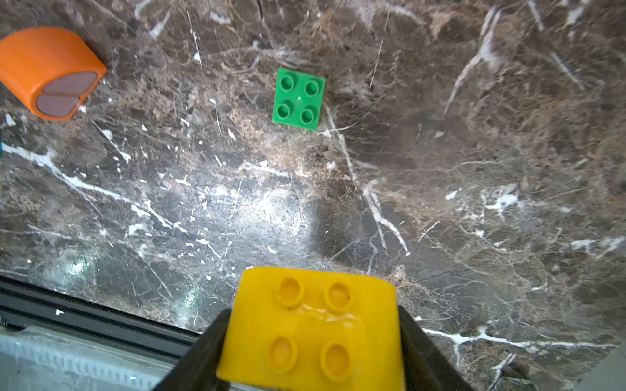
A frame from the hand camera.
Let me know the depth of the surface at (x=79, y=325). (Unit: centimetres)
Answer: 28.4
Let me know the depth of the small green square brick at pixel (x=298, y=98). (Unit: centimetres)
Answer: 14.5
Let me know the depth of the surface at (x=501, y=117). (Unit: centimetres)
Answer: 17.7
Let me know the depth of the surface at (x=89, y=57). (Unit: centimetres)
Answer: 17.2
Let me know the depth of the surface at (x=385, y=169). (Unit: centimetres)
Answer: 19.6
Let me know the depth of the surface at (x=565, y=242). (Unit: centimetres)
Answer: 20.8
